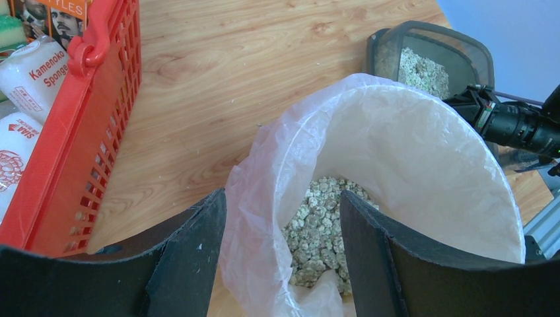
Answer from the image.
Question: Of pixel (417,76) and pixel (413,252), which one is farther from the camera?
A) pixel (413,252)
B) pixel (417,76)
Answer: B)

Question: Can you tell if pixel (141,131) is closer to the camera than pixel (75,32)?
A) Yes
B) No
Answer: B)

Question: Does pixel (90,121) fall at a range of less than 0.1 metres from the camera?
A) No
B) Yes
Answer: A)

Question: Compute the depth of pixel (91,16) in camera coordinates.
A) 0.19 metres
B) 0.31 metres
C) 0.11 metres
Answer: A)

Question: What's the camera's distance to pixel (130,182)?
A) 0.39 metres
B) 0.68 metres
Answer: A)

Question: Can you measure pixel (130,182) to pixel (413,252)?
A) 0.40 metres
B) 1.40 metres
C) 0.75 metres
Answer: A)

